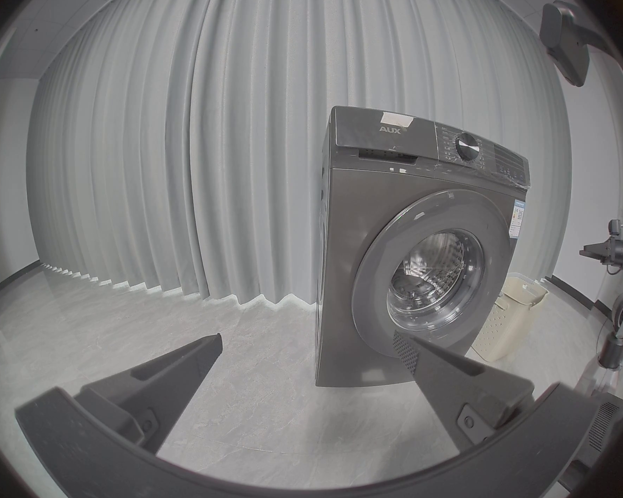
[request] Point (256, 391) vs point (300, 130): is the first one nearer the camera?
(A) No
(B) Yes
[reply] B
[request] From the camera, how far is point (146, 198)?
(A) 78.0cm
(B) 168.0cm
[reply] A
[request] If you measured straight from point (369, 398) to point (254, 120) with a ruler, what would you get?
(A) 73.6cm
(B) 123.8cm
[reply] B
[request] What is the Euclidean distance between point (146, 198) and point (285, 229)?
(A) 381.2cm
(B) 178.8cm
(C) 812.7cm
(D) 83.9cm
[reply] D
[request] How far away does point (285, 229) sit from the point where this was shot?
(A) 92.2cm
(B) 494.3cm
(C) 161.3cm
(D) 282.4cm
[reply] A
[request] How much distance separates the camera from point (254, 120)?
(A) 102.8cm
(B) 70.1cm
[reply] B
[request] camera to point (388, 201) distance pls
(A) 34.3cm
(B) 61.9cm
[reply] A
